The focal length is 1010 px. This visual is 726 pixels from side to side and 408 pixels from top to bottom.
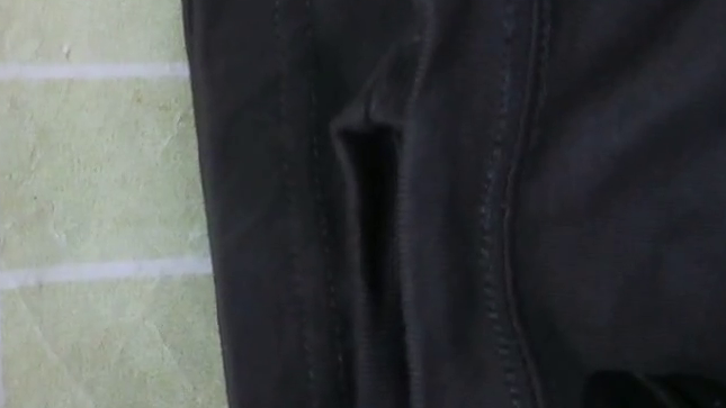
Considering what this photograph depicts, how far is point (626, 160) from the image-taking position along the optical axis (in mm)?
190

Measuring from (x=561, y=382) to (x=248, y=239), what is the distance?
6.4cm

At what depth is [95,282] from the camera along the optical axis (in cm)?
19.9

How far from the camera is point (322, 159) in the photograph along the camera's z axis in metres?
0.197

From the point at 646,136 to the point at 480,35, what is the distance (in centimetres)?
3.5

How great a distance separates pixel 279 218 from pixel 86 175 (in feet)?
0.129

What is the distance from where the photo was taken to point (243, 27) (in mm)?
193

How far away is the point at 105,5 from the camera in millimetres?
194

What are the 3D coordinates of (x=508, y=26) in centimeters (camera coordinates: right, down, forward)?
(2.7, -3.3, 18.9)

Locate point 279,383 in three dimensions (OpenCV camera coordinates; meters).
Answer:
(-0.016, 0.035, 0.199)

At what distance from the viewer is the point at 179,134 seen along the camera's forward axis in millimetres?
200

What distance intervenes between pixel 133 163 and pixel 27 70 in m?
0.027

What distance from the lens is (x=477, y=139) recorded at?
190mm

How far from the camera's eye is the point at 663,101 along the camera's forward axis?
7.51 inches

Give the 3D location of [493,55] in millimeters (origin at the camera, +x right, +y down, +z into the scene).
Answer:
(24, -27, 190)

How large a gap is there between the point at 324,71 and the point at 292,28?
10 mm

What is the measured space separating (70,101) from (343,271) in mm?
63

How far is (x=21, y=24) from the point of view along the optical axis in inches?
7.51
